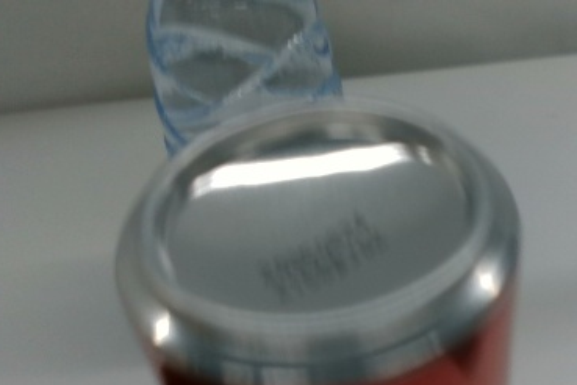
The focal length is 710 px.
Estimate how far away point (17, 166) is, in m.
0.373
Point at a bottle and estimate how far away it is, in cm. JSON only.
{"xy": [241, 57], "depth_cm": 22.5}
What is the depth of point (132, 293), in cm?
29.1
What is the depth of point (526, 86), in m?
0.409
